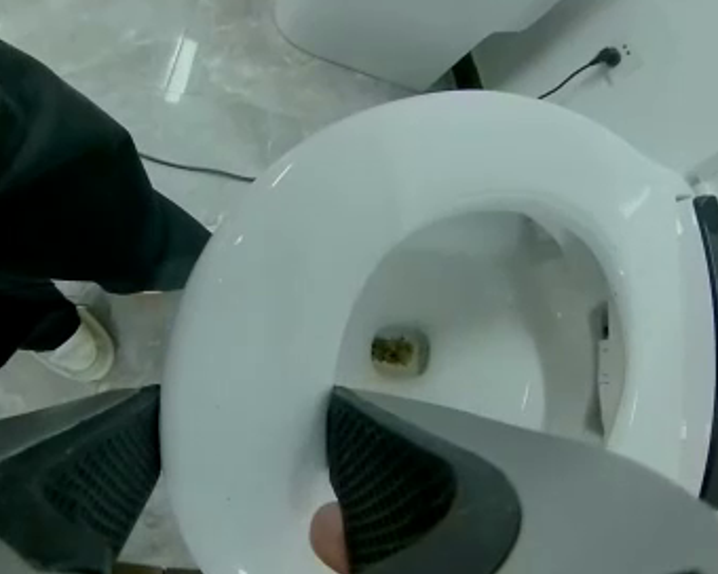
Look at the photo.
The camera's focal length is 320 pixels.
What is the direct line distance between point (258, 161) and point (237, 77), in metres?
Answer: 0.215 metres
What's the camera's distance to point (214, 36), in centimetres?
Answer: 53.9 centimetres
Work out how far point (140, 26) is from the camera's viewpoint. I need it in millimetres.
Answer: 449 millimetres
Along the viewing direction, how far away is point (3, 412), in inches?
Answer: 13.1 inches
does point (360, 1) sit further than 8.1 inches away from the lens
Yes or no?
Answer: yes
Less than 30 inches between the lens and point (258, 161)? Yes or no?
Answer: yes
